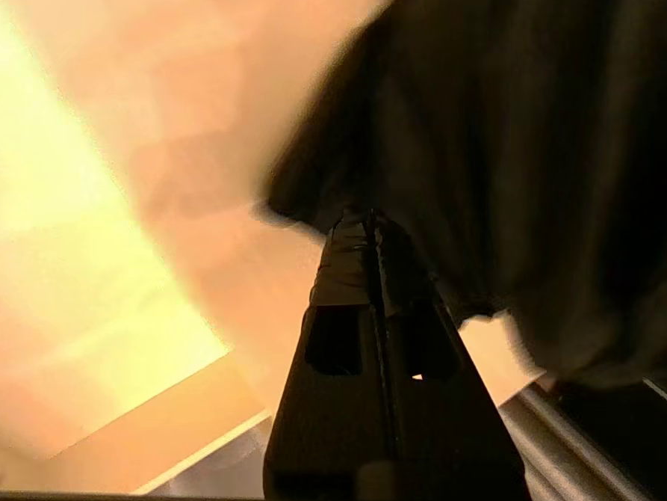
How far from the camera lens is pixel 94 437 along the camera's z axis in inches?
15.46

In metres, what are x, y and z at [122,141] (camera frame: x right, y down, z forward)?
(-0.064, -0.033, 0.144)

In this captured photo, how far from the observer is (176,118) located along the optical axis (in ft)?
0.484

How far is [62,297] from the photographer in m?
0.306

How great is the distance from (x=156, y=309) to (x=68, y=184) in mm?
116

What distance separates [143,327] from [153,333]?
0.037ft

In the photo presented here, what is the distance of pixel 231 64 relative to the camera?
5.81 inches

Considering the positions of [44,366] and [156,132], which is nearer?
[156,132]

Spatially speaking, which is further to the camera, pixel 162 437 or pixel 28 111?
pixel 162 437

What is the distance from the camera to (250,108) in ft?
0.518

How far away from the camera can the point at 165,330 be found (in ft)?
1.192

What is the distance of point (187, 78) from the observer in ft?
0.470

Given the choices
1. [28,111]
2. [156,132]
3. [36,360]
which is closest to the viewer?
[156,132]

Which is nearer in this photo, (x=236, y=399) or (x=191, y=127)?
(x=191, y=127)

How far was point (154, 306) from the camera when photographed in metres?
0.343

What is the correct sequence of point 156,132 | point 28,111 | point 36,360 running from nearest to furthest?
point 156,132, point 28,111, point 36,360

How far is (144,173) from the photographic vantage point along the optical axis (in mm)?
151

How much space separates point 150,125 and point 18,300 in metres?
0.216

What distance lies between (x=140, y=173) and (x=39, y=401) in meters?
0.286

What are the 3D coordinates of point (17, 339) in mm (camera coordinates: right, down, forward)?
(-207, 58, 309)

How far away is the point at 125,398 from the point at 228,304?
25.3cm

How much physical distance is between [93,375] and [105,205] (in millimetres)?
152

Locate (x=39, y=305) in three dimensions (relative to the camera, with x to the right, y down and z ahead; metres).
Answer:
(-0.188, 0.035, 0.303)
